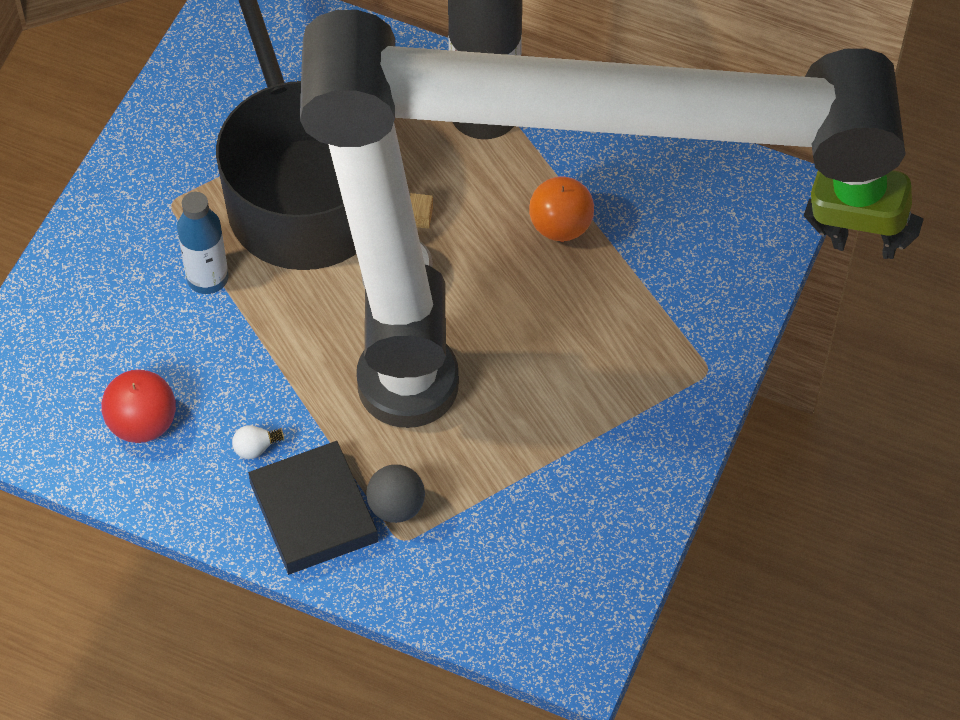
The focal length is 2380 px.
Q: Tell me how far into the scene the box at pixel (x=313, y=507) sits, measured from the camera. Tell me briefly.
A: Its depth is about 266cm.
Q: Planning a pinch grasp on the bottle at pixel (x=202, y=245): how wide is it? Tell me briefly.
A: Looks like 5cm.
Q: How wide is the ball, so I know how far to open the claw? Tell me briefly.
A: It measures about 6cm.
Q: Verify: width of the box at pixel (x=313, y=507) > 7cm? (yes/no)
A: Yes
